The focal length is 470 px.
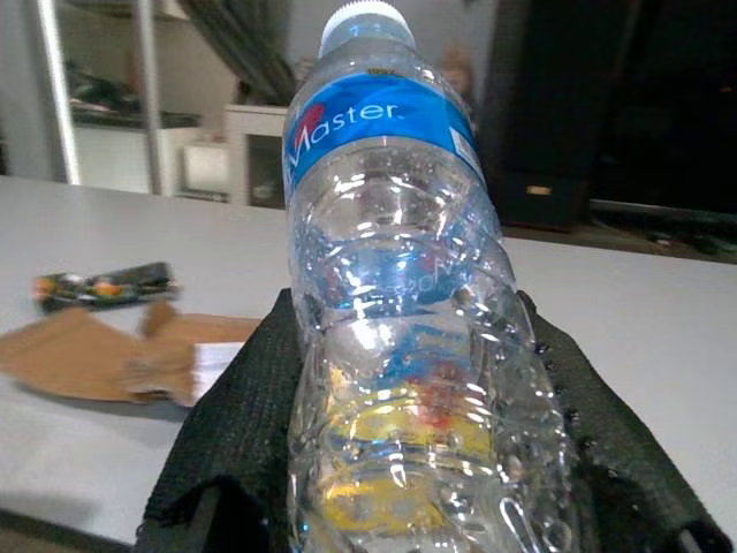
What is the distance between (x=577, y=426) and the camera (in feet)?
0.213

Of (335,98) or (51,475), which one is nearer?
(335,98)

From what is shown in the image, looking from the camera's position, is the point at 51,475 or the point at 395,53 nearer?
the point at 395,53

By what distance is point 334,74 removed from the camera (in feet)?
0.373

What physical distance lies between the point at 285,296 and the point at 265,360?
2.6cm

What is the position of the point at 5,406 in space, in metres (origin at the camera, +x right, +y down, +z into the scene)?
(-0.237, 0.087, 0.301)

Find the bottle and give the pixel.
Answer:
[402,301]

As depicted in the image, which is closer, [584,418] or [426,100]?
[584,418]

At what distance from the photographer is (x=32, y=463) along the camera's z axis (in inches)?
10.19

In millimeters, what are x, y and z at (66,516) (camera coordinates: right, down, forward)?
(-149, 121, 228)

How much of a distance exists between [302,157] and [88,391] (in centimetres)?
28.4

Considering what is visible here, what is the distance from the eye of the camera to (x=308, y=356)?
2.80 inches

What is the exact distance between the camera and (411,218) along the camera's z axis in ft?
0.283

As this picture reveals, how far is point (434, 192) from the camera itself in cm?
9.2

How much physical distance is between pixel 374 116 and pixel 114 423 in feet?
0.923

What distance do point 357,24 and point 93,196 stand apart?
945mm

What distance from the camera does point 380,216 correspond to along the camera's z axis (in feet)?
0.283

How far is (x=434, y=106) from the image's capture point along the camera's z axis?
0.108 metres
